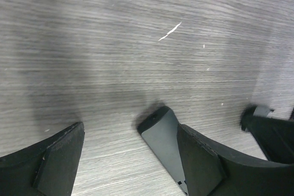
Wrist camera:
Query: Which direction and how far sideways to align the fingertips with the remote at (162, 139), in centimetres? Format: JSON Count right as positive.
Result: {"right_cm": 3.1}
